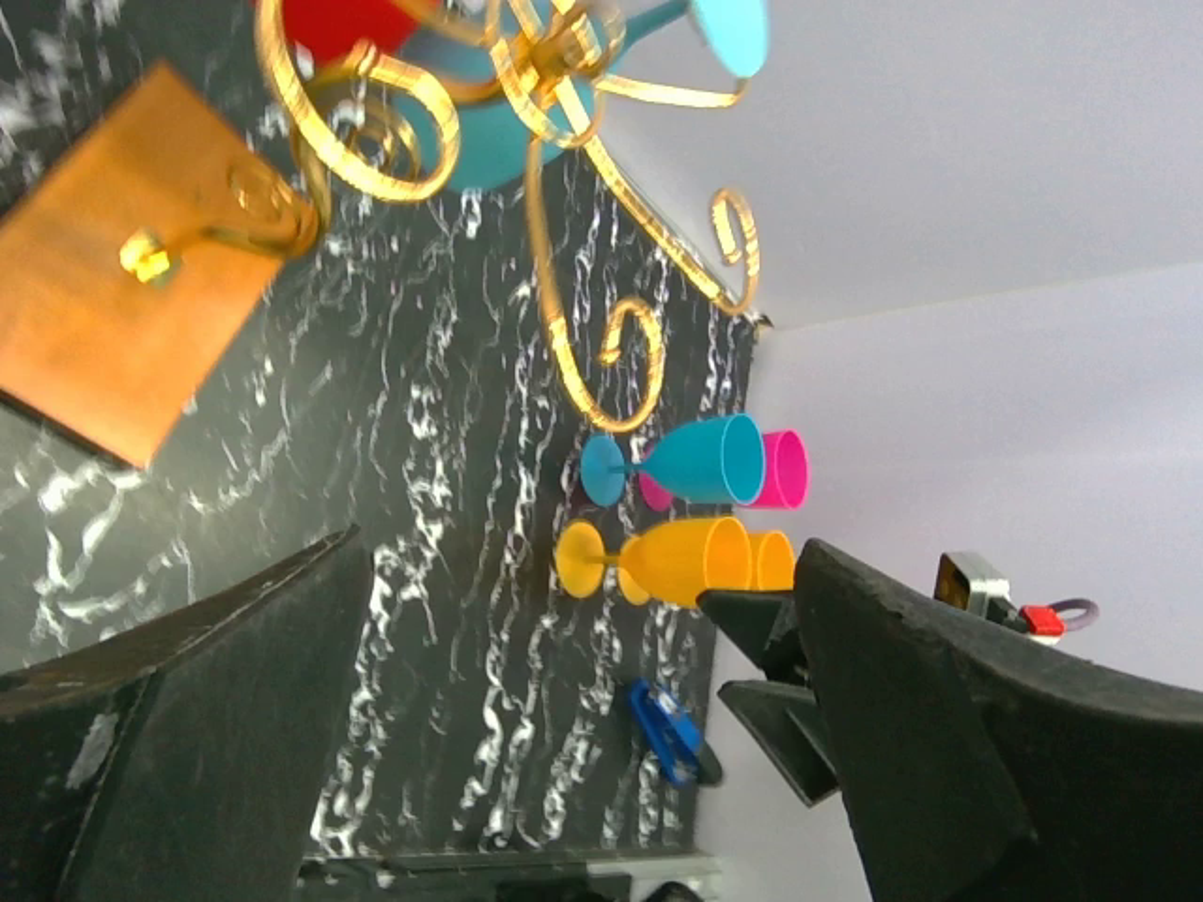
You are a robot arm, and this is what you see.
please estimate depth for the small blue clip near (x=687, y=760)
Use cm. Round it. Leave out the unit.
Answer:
81
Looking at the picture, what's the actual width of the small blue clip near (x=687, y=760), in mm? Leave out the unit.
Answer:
53
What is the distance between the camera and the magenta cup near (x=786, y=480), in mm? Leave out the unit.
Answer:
767
